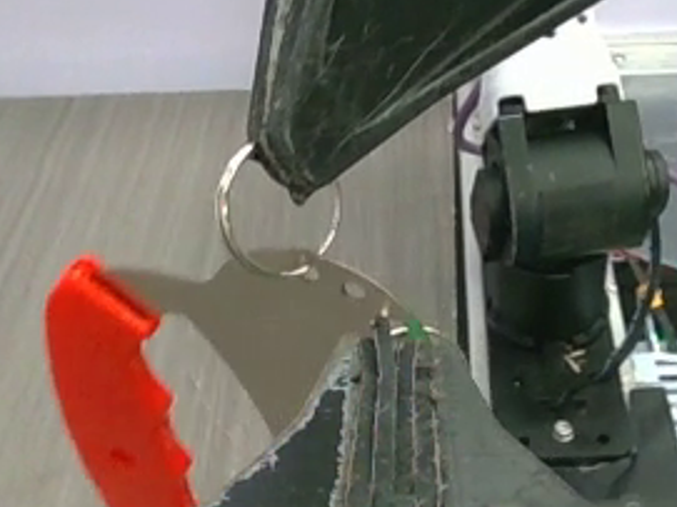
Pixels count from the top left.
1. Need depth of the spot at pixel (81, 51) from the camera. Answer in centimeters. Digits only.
79.0
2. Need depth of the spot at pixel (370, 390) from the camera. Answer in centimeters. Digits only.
11.8
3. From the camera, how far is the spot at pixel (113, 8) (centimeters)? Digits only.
76.4
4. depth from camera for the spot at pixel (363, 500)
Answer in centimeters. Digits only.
8.7
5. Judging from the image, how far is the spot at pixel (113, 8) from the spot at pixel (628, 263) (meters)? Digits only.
0.438
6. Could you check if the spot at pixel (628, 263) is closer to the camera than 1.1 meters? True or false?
True
